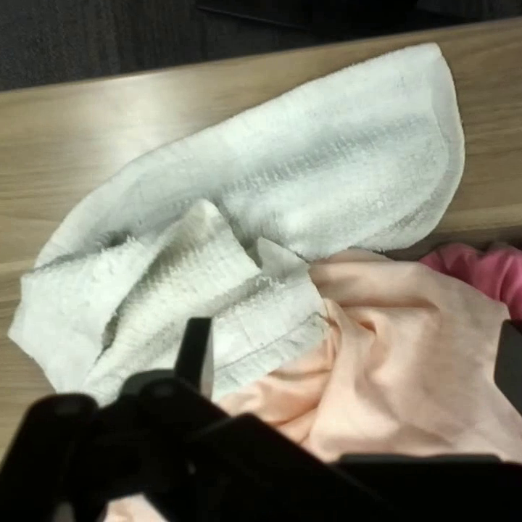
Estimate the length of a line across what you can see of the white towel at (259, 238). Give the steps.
Physical size ≈ 28.0 cm
Edge pixels: (24, 349), (462, 144)
Size in the image = √((462 - 24)² + (349 - 144)²) = 484 px
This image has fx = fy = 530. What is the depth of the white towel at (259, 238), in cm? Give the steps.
Depth = focal length · physical size / size in the image = 530 · 28.0 / 484 = 30.7 cm
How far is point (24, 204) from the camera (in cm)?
34.3
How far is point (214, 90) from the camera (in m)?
0.322
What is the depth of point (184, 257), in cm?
28.0
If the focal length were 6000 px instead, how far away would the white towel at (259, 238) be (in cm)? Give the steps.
Depth = focal length · physical size / size in the image = 6000 · 28.0 / 484 = 347.1 cm
